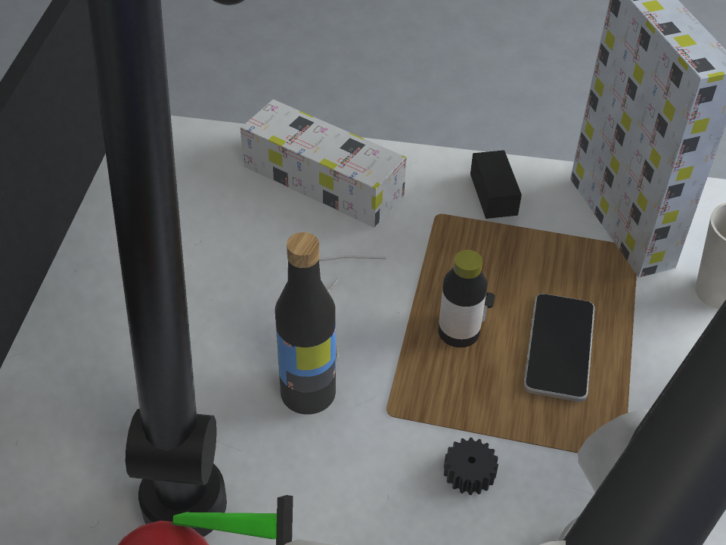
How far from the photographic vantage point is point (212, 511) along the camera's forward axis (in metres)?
1.003

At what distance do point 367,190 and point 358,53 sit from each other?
138.8cm

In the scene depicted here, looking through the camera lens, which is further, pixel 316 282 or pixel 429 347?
pixel 429 347

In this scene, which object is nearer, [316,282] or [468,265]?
[316,282]

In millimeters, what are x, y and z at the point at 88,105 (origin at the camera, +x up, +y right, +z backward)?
(209, -344, -1315)

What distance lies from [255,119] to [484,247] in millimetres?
335

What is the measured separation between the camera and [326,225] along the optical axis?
1.312 m

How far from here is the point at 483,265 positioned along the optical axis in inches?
49.95

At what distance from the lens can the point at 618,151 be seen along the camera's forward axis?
4.059ft

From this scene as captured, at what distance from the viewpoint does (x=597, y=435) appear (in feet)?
2.861

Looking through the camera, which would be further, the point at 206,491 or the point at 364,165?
the point at 364,165

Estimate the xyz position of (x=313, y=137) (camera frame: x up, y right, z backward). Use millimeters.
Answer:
(170, -63, -1323)

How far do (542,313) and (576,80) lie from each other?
1449 millimetres

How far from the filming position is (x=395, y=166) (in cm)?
128.8

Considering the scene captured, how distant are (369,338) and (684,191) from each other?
1.276 ft

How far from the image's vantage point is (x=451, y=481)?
1062 millimetres

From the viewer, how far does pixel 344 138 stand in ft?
4.340
